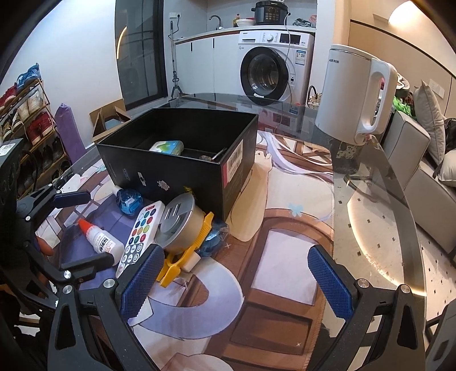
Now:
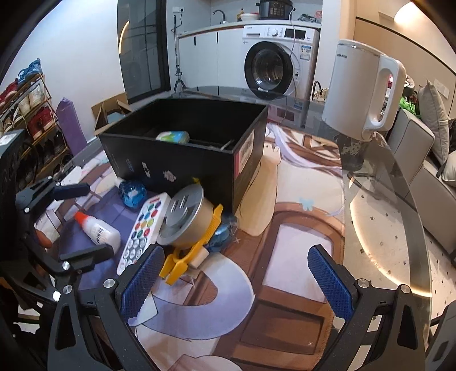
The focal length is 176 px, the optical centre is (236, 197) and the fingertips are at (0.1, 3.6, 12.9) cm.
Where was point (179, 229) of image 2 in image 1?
[172, 235]
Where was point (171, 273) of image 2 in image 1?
[165, 277]
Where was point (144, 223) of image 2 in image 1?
[141, 229]
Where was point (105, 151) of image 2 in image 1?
[103, 160]
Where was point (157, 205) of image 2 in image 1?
[152, 212]
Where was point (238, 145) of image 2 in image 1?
[226, 156]
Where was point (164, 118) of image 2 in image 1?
[159, 127]
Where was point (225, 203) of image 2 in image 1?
[215, 210]
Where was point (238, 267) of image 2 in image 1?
[228, 271]
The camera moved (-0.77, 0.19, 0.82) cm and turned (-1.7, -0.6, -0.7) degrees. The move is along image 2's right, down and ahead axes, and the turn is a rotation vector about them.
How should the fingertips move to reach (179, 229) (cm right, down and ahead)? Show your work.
Match in image 1: (172, 235)
Lens distortion: small
Without the rotation = (172, 235) rotated by (1.7, 0.6, 0.7) degrees = (174, 229)
Shift in x = 174 − 179 = -5 px, too small to triangulate
Depth by eye ≈ 12.2 cm
Right of the camera ≈ -4.2 cm
Down from the camera ≈ 2.3 cm
Offset = (right, down, depth) − fingertips = (-4.2, 2.3, 12.2) − (0.1, 3.6, 12.9) = (-4.3, -1.3, -0.7) cm
Between the fingers? maybe
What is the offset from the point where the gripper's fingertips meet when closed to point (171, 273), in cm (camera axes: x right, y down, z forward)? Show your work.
Match in image 1: (165, 277)
Lens distortion: too large to triangulate
Depth by eye ≈ 11.5 cm
Right of the camera ≈ -4.9 cm
Down from the camera ≈ 5.6 cm
Offset = (right, down, depth) − fingertips = (-4.9, 5.6, 11.5) − (0.1, 3.6, 12.9) = (-5.0, 2.0, -1.4) cm
Between the fingers? maybe
